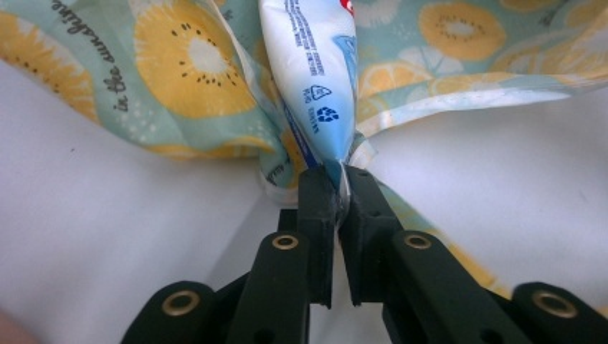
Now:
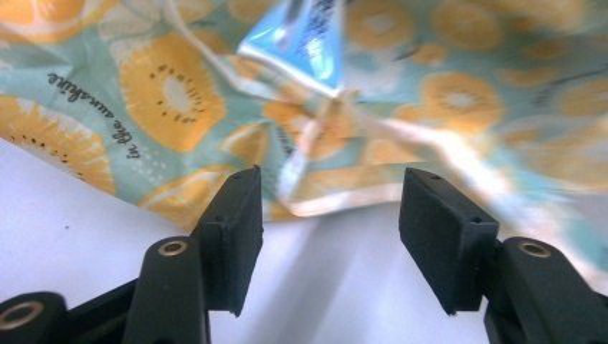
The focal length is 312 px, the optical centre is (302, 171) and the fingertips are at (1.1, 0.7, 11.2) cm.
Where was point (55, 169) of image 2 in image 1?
[50, 97]
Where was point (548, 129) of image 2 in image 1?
[553, 41]
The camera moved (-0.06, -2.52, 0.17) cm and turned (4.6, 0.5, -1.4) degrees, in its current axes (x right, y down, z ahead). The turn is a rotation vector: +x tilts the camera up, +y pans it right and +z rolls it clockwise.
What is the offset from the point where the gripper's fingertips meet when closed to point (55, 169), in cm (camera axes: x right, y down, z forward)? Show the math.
Match in image 1: (50, 97)
Lens distortion: small
Without the rotation = (50, 97) rotated by (-4.6, -0.5, 1.4) degrees = (51, 117)
Disparity in y = 117 − 169 = -52 px
Pixels from centre = 117 − 171 = -54 px
Depth = (focal length × move down − pixels from centre × move ahead) / disparity = (312 × (-2.52) − (-54) × 0.17) / (-52) = (-786.24 − (-9.18)) / (-52) = -777.06 / (-52) = 14.9 cm
Right of the camera ≈ -12.0 cm
Down from the camera ≈ -0.1 cm
Offset = (right, down, depth) − fingertips = (-12.0, -0.1, 14.9) − (1.1, 0.7, 11.2) = (-13.1, -0.8, 3.7) cm
If I closed now, would that point be between the fingertips? no
